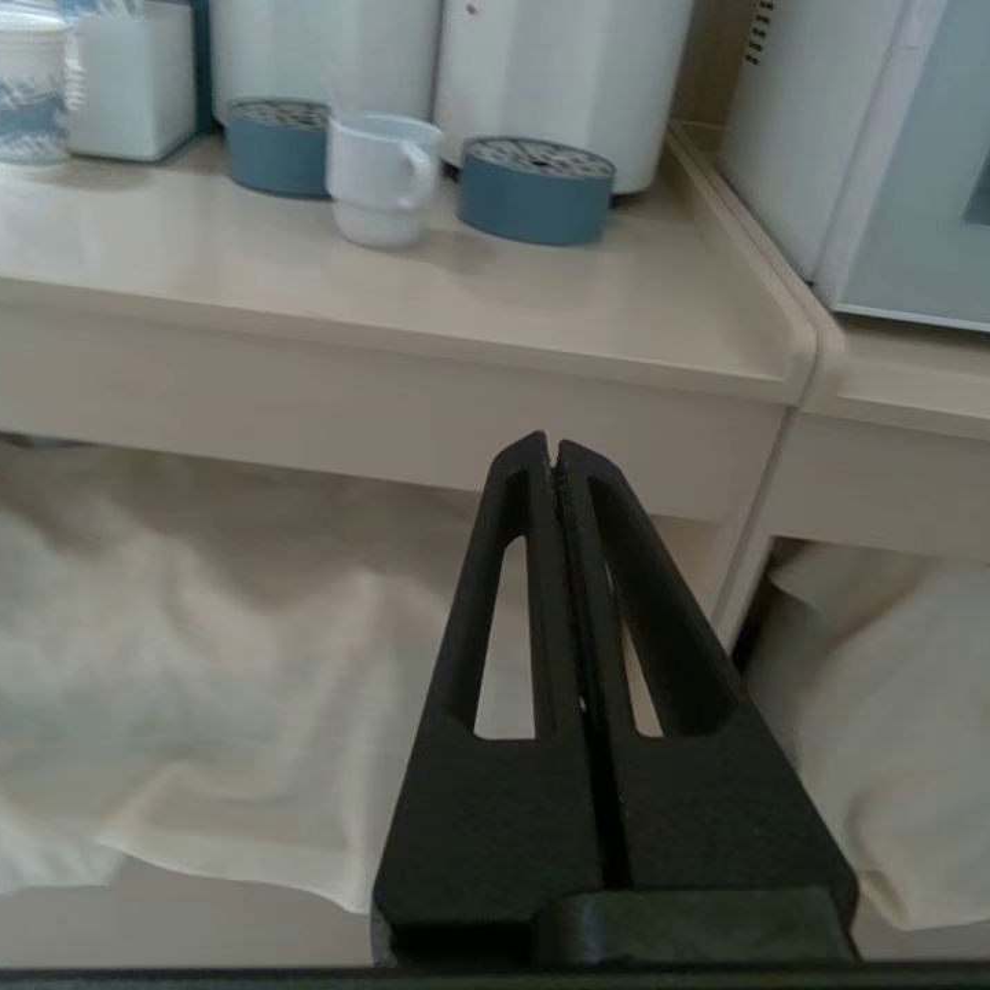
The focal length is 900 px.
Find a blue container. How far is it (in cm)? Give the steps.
Location: (538, 187)
Opposite edges: (460, 180), (610, 202)
Size in pixels = √((610 - 460)² + (202 - 180)²) = 152 px
Actual size ≈ 11.3 cm
Distance = focal length × actual size / size in pixels = 900 × 11.3 / 152 = 66.9 cm
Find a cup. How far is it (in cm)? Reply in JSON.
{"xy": [385, 167], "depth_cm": 56.9}
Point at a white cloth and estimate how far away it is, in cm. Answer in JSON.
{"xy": [140, 623], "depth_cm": 76.2}
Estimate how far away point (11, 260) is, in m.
0.512
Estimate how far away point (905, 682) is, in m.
0.752
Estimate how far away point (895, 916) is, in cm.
78.5
